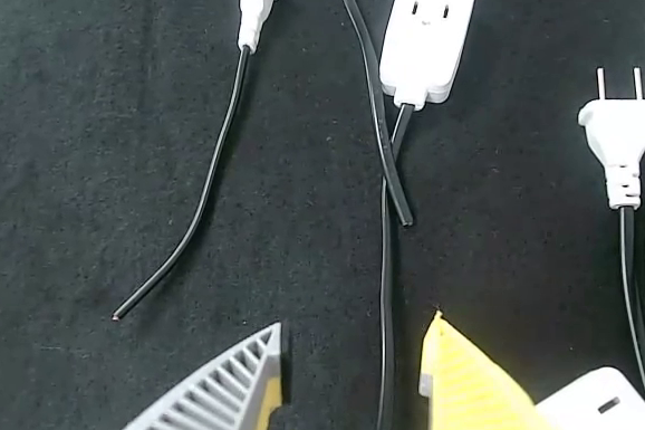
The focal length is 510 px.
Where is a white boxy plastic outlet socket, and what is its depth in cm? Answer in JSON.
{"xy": [429, 20], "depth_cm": 19.7}
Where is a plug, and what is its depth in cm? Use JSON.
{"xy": [619, 124], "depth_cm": 18.3}
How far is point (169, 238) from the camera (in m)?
0.20
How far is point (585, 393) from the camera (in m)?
0.15
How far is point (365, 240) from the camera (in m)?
0.19
